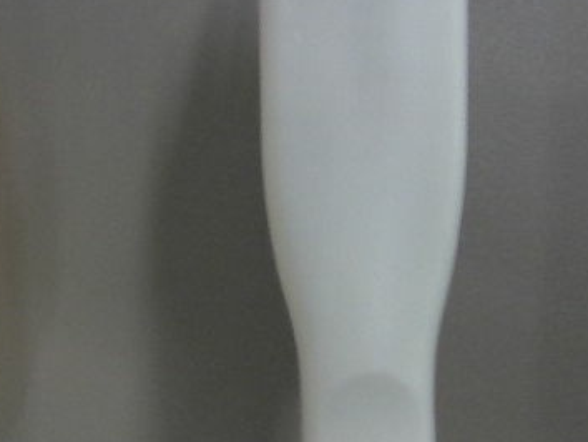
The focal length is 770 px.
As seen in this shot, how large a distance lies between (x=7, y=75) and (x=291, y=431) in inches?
6.09

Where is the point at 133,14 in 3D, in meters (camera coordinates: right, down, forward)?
(-0.056, -0.072, 0.264)

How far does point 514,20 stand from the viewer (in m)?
0.26

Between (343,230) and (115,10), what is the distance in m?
0.17

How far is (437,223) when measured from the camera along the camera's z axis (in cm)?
13.3

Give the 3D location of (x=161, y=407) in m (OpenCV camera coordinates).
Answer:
(-0.044, 0.062, 0.256)

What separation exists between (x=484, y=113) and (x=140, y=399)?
150 mm

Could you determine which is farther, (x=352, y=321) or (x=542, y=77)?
(x=542, y=77)

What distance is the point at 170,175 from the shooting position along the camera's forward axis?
0.26m

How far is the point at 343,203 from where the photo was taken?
0.13 metres

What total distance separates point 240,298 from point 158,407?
0.147 ft

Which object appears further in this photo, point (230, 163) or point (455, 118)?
point (230, 163)

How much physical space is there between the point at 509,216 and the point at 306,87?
0.483ft

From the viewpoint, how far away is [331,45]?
0.13 meters

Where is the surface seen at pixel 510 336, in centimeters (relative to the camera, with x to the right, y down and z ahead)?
(7.2, 3.8, 25.6)

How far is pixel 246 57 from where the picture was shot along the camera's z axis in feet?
0.86

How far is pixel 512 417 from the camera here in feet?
0.83

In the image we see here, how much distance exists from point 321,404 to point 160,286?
13.6cm

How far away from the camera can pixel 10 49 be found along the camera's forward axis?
26.5 cm

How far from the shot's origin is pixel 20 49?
26.5 centimetres

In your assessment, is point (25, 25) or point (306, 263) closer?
point (306, 263)
